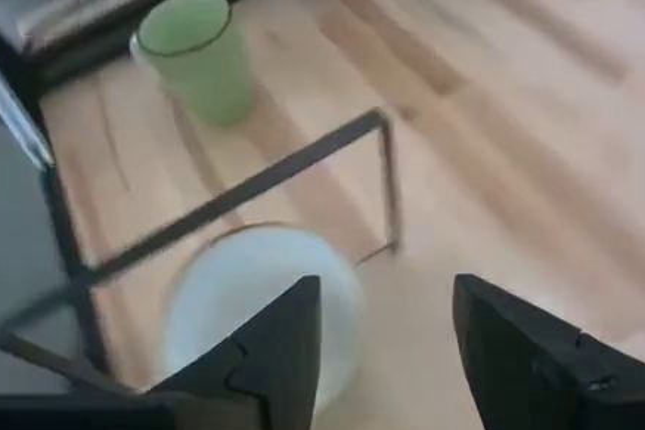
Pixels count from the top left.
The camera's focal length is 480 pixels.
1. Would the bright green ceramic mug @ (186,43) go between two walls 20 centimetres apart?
Yes
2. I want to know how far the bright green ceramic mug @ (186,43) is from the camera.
42.2 centimetres or so.
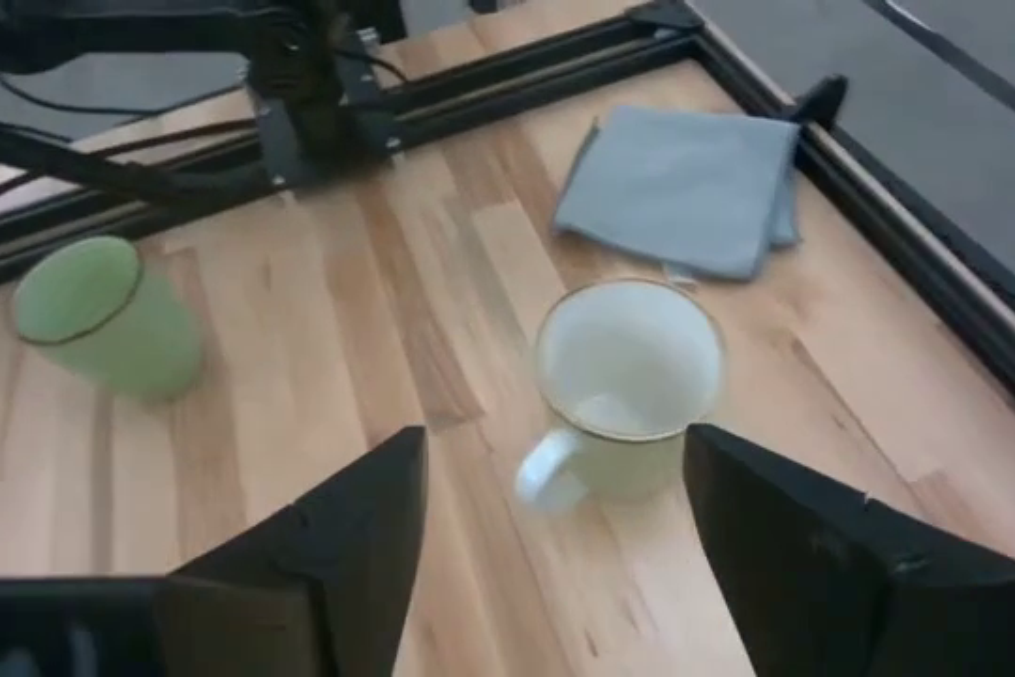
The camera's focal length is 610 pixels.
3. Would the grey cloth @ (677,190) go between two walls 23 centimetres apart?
Yes
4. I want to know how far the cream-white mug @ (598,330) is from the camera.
34.0 centimetres or so.
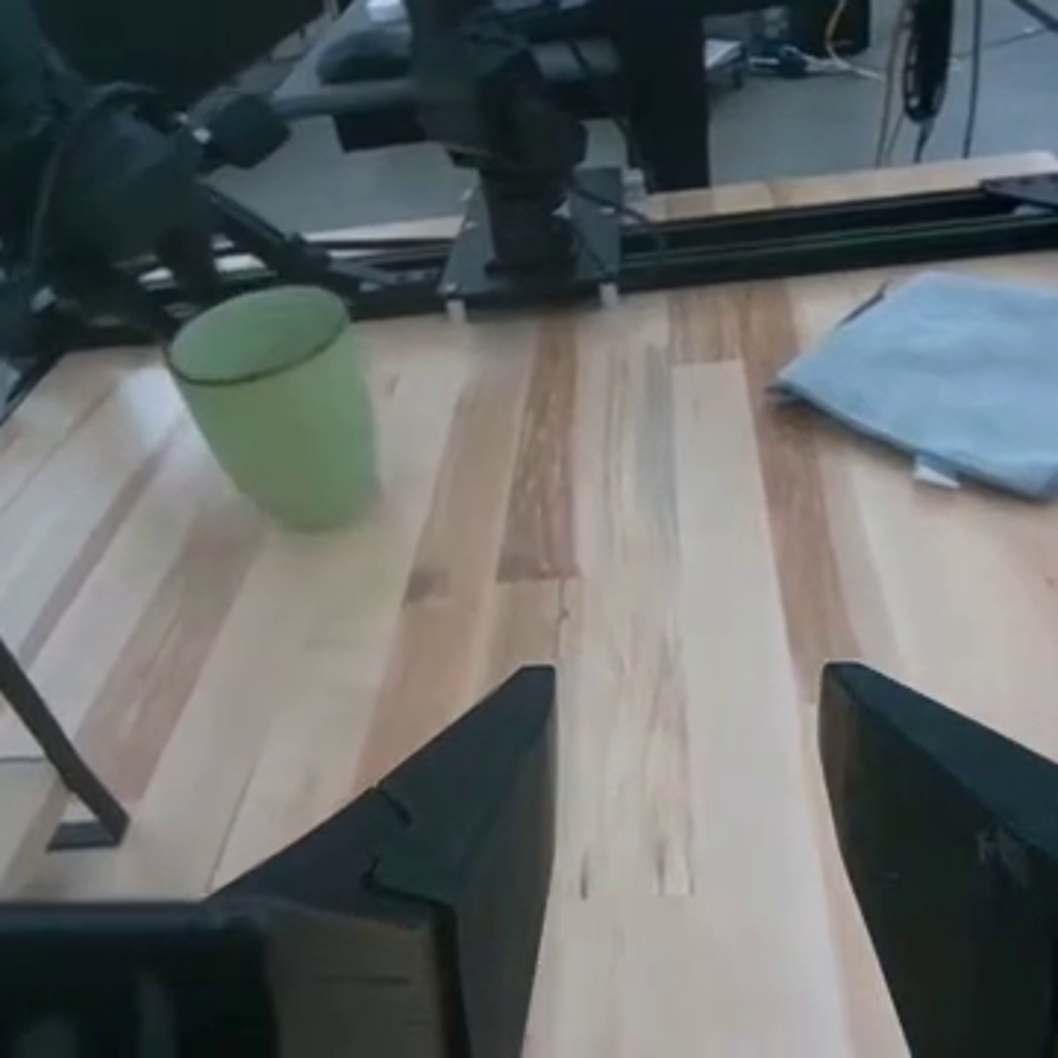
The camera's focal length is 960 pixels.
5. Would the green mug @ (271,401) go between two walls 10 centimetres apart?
Yes
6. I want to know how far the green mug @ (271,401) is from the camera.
44.8 centimetres or so.
